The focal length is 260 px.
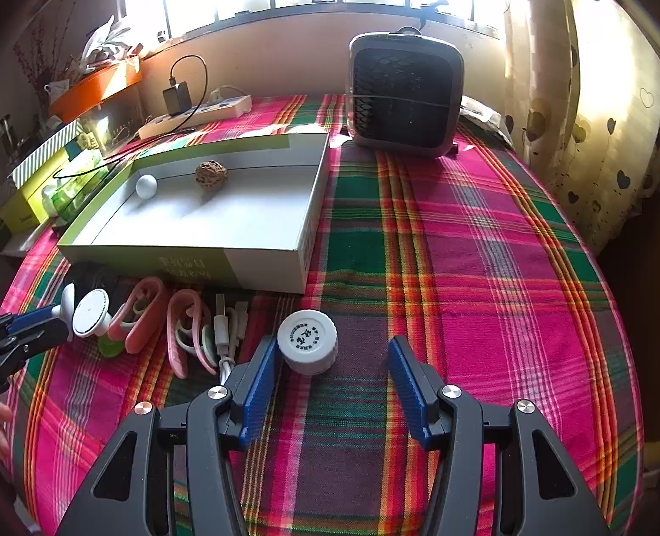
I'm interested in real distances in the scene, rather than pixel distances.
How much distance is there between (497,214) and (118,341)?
11.92 inches

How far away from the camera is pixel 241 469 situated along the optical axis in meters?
0.087

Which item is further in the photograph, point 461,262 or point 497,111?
point 497,111

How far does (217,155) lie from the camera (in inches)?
9.13

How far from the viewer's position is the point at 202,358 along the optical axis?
0.352 ft

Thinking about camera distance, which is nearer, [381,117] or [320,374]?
[320,374]

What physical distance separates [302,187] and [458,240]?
13.1 centimetres

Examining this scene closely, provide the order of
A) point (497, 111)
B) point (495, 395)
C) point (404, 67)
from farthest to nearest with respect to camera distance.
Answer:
point (497, 111) > point (404, 67) > point (495, 395)

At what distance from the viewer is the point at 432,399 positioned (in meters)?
0.071

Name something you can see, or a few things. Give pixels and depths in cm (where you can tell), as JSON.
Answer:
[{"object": "white ribbed cap", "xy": [308, 348], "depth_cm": 10.9}, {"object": "white cable", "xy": [227, 335]}, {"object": "dark heater", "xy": [404, 100], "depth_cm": 20.3}]

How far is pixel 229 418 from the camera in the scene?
0.068 metres

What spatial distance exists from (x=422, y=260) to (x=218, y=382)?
139 millimetres

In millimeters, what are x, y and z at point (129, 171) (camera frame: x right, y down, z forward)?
(-236, -116, 229)

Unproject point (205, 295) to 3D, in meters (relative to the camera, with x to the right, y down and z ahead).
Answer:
(-0.076, 0.017, 0.146)

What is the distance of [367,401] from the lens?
10.8 cm

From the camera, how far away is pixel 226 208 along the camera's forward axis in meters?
0.201

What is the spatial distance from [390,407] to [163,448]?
0.095 m

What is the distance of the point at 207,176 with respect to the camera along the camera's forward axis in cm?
20.3
